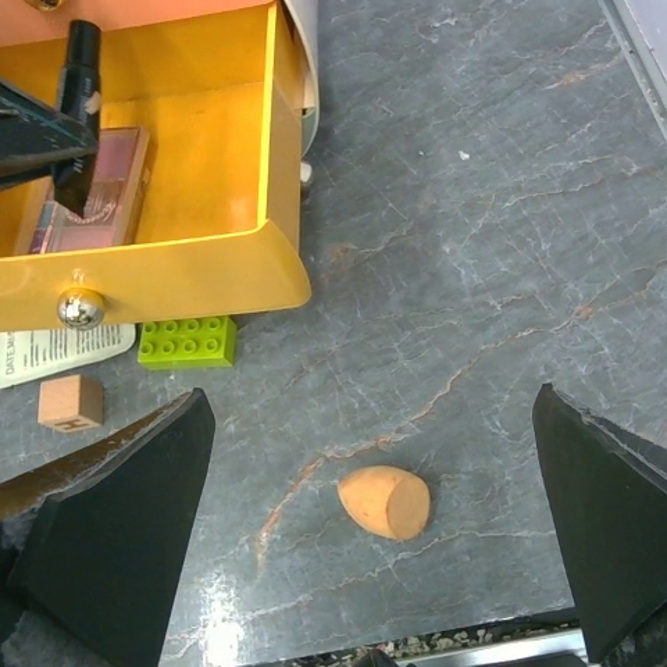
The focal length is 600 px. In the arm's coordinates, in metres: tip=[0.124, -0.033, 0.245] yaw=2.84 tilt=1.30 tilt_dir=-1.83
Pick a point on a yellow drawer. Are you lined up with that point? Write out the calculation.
Yellow drawer: at (202, 75)
Spot straight below the gripper: (435, 515)
Error right in the image ≈ -0.130 m
Error up in the image ≈ 0.259 m
Image right, in the arm's axes = (cos(yaw), sin(yaw)) = (cos(2.84), sin(2.84)) = (-0.955, 0.297)
Image up, in the arm's axes = (-sin(yaw), cos(yaw)) = (-0.297, -0.955)
Move = error right × image right + error up × image up = -0.130 × (-0.955, 0.297) + 0.259 × (-0.297, -0.955) = (0.047, -0.286) m
Target = tip + move = (0.124, -0.033) + (0.047, -0.286) = (0.171, -0.319) m
Distance to move = √(0.047² + (-0.286)²) = 0.290 m
Lined up (within 0.02 m)? 0.290 ≥ 0.02, so no
